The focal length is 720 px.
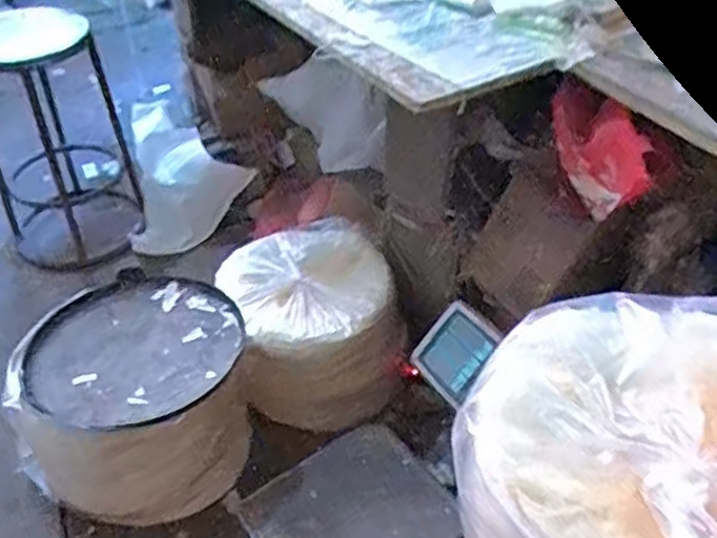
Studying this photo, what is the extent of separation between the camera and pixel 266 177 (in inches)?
81.81

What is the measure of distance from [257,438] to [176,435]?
189 mm

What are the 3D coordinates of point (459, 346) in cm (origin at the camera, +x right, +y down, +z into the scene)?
(17.8, 13.6, 126.0)

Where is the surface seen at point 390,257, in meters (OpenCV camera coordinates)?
(0.073, -0.025, 1.640)

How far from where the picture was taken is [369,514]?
1.307m

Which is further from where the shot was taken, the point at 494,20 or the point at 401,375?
the point at 401,375

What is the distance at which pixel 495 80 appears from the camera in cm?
102.8

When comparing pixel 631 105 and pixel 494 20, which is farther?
pixel 494 20

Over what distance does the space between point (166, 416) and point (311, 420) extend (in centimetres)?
35.9

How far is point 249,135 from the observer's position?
2.049m

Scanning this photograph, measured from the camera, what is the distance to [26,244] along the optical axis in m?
2.138

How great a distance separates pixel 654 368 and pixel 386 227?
36.33 inches

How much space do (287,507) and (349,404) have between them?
0.911 ft

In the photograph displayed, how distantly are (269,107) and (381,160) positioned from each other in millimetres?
574

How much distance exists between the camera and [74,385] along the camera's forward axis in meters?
1.307

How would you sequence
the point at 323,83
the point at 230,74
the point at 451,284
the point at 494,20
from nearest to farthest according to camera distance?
1. the point at 494,20
2. the point at 451,284
3. the point at 323,83
4. the point at 230,74

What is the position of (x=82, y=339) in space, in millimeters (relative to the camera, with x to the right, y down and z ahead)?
(-536, 138, 1394)

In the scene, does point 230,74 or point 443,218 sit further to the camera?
point 230,74

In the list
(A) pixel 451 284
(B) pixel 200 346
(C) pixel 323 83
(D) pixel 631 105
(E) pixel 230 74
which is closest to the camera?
(D) pixel 631 105

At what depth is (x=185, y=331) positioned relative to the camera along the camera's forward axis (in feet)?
4.744

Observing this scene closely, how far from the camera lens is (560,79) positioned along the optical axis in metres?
1.151

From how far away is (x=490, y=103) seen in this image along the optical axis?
1.287 metres

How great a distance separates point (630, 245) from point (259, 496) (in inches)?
31.90
